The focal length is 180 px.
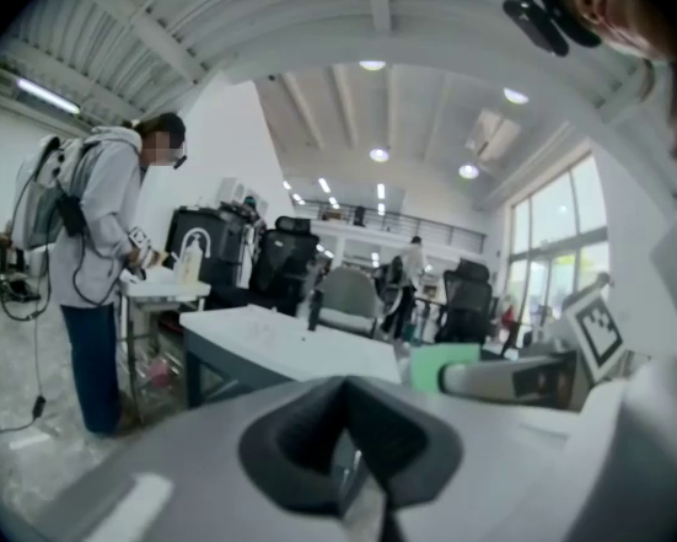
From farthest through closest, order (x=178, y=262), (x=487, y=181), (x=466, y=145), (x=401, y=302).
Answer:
(x=487, y=181) > (x=466, y=145) > (x=401, y=302) > (x=178, y=262)

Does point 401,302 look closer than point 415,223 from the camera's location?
Yes

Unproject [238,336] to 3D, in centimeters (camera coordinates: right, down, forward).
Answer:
(-30.2, 19.4, 50.2)

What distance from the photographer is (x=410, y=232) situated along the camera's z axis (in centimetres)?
612.5

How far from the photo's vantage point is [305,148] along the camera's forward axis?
6502mm

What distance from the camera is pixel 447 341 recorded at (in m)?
1.22

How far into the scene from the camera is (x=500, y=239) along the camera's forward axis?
480.0 centimetres

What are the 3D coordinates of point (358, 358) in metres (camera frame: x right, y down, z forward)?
(0.063, 0.280, 0.553)

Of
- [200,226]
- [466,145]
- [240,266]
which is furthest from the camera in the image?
[466,145]

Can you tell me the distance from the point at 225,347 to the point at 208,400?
0.37 m

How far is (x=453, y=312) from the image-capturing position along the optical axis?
1.24 metres

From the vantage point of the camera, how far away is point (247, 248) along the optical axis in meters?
1.63

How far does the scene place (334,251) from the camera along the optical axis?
6338 millimetres

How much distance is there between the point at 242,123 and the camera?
7.648 ft

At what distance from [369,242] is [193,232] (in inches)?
220.47

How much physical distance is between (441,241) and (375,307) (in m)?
6.04

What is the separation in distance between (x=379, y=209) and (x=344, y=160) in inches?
87.59

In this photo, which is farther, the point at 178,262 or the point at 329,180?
the point at 329,180

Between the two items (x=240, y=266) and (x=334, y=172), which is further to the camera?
(x=334, y=172)

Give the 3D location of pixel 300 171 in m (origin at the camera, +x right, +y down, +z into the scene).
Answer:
(-1.451, -3.817, 6.625)

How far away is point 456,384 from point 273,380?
43.5cm

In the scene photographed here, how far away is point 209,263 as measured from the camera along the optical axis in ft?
3.92

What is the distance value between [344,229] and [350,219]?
626 millimetres
